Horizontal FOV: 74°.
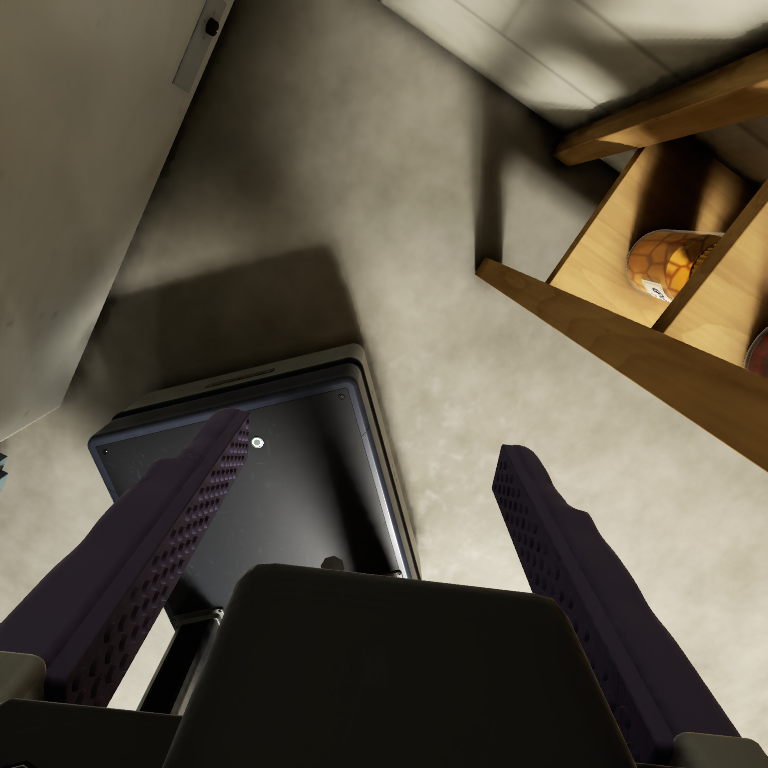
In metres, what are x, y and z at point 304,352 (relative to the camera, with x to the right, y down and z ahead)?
(-0.169, -0.067, 1.085)

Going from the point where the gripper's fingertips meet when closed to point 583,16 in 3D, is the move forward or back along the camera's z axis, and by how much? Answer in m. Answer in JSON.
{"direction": "forward", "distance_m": 0.404}

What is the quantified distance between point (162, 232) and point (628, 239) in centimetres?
83.8

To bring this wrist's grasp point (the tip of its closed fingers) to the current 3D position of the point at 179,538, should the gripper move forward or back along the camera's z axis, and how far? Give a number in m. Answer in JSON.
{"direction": "back", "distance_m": 0.060}

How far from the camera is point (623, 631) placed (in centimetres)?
9.0

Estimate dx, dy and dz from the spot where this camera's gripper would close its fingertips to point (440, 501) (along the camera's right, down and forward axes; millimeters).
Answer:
(136, 254, 1032)

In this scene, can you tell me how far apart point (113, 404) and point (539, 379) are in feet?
3.058

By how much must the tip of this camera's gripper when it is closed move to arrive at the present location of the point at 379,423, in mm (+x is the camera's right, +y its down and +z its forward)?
(-6, 57, 848)

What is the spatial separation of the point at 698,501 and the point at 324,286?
994 millimetres

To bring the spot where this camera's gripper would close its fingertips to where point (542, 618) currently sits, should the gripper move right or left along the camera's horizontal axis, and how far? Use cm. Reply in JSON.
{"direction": "right", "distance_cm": 1.7}

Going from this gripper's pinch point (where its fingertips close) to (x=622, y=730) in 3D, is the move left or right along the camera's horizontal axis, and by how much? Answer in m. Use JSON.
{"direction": "right", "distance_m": 0.040}

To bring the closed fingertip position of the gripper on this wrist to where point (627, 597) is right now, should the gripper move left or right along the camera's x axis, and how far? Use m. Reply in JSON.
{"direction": "right", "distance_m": 0.051}

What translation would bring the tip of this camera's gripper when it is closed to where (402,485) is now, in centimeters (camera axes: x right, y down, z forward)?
(4.6, 21.4, 101.8)

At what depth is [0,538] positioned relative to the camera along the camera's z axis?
1.233 meters

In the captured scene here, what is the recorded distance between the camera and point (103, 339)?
3.531 ft

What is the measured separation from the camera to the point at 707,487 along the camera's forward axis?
118.6 cm

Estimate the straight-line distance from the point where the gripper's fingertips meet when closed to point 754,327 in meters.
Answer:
0.425

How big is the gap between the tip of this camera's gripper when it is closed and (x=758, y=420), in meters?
0.216

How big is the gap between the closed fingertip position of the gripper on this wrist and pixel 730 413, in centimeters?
22.3

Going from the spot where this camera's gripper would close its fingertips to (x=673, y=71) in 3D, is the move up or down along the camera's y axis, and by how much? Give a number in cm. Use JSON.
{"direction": "up", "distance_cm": 36.9}
